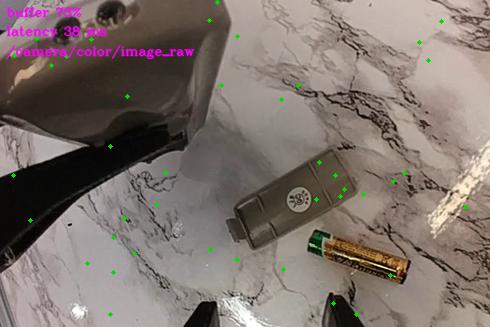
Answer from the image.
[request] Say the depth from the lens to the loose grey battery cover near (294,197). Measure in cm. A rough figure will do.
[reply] 15
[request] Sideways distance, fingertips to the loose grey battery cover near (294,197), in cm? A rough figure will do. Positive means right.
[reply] 1
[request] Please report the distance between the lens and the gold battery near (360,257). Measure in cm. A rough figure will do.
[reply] 12
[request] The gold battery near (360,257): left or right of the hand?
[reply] right
